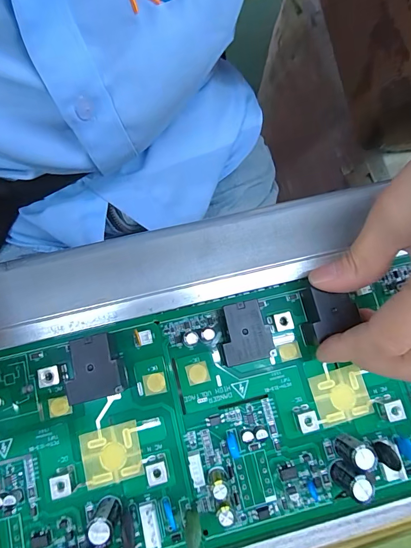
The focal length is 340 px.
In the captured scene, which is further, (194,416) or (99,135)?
(99,135)

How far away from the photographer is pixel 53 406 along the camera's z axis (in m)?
0.187

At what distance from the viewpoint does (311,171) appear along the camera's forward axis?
2.260 feet

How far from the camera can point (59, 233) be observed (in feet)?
0.960

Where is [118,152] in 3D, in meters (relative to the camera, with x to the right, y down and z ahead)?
(-0.058, -0.080, 0.225)

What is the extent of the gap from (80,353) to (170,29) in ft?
0.551

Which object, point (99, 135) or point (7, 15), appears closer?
point (7, 15)

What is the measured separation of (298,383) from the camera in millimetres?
195

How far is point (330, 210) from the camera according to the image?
0.677 ft

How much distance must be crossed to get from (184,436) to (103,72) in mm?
203

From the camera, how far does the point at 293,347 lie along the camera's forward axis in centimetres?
19.9

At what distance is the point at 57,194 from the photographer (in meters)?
0.302

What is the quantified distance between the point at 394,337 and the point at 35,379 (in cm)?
18.2

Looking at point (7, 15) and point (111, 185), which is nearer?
point (7, 15)

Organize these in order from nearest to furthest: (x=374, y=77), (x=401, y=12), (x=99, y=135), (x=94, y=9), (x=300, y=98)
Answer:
(x=94, y=9) < (x=99, y=135) < (x=401, y=12) < (x=374, y=77) < (x=300, y=98)

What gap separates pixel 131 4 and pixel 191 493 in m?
0.246

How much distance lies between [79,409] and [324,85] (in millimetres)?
631

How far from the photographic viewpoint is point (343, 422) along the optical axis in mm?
192

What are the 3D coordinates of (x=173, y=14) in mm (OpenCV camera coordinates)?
(-15, -124, 163)

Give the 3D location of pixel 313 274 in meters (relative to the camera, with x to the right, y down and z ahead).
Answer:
(0.059, 0.000, 0.185)

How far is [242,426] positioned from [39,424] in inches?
4.33

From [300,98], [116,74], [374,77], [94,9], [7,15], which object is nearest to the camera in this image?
[7,15]

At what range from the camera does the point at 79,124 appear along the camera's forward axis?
20.0cm
